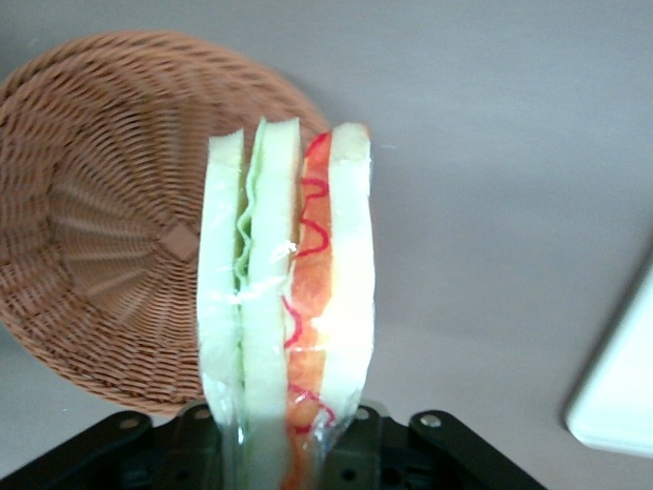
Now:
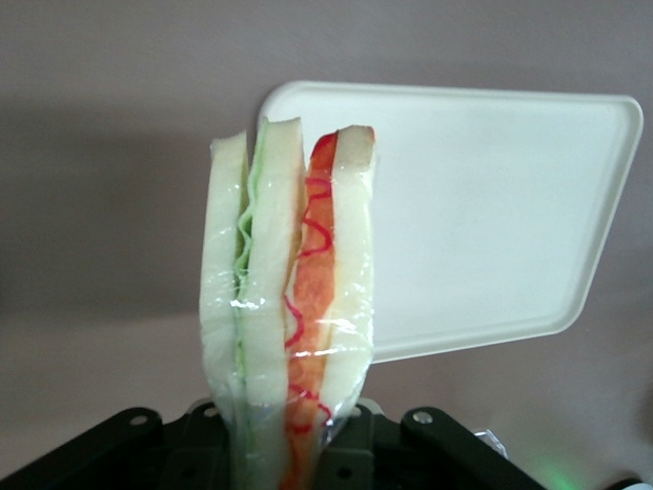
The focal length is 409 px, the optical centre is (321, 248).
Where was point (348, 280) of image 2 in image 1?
moved
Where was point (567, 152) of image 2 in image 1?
out of view
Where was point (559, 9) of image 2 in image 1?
out of view
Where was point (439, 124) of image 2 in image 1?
out of view
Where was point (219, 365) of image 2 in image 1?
moved
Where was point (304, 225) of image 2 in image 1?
moved
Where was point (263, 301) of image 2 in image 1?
moved
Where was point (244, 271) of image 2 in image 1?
moved
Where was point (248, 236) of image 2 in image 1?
moved
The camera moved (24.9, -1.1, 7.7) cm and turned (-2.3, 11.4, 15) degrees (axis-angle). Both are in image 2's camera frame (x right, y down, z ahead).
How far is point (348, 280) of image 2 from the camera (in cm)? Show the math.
Match in image 1: it moved, so can't triangulate
Estimated depth ≈ 10.7 cm
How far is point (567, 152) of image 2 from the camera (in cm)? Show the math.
Match in image 1: out of view, so can't triangulate
Estimated depth ≈ 39.8 cm
